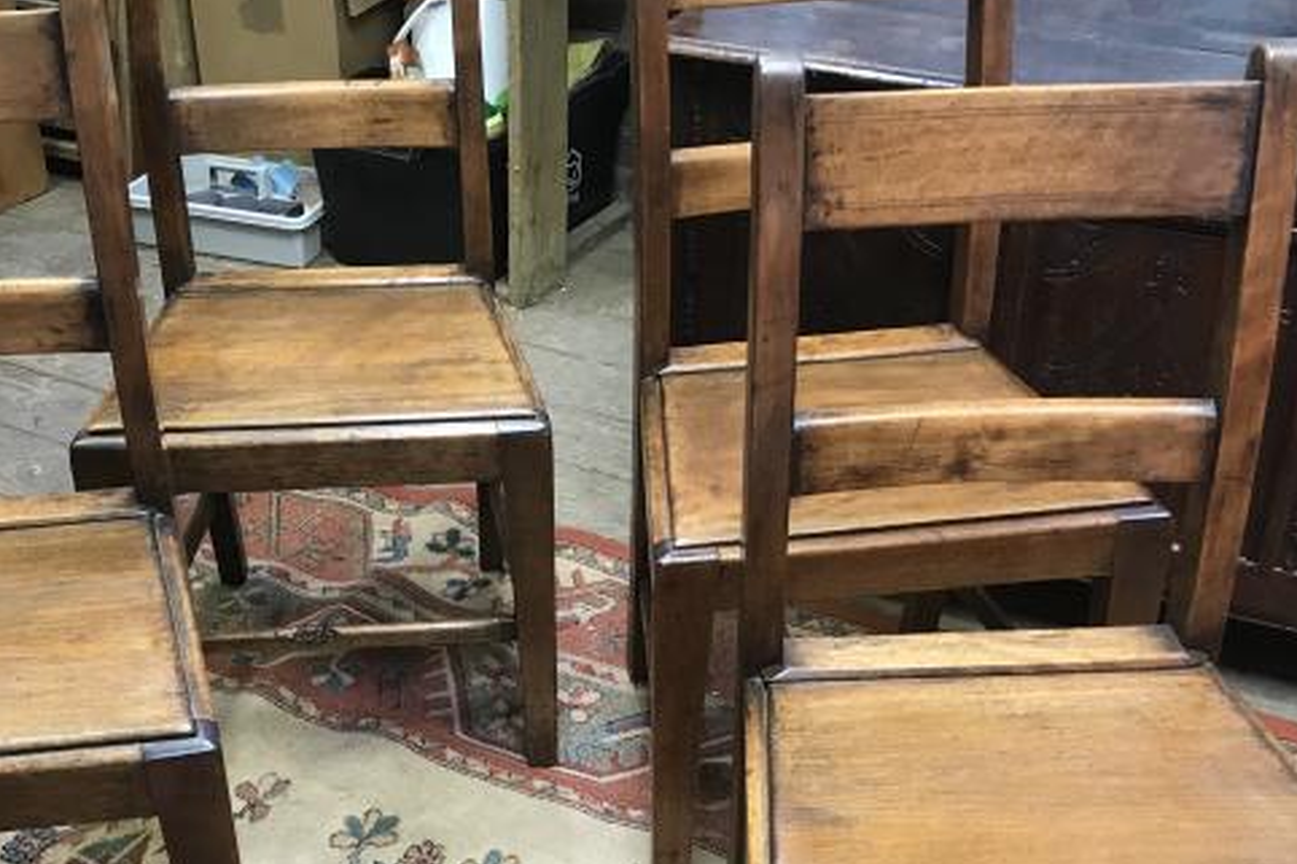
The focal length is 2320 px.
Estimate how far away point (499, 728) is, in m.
2.376
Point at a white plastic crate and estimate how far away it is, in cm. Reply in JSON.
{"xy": [238, 222], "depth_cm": 329.3}
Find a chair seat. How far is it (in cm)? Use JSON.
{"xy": [1050, 827], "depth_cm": 168.3}
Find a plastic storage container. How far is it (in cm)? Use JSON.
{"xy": [429, 184], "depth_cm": 311.3}
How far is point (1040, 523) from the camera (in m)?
1.958
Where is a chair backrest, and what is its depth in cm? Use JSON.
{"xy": [1031, 187], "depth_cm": 169.4}
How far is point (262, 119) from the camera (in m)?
2.247
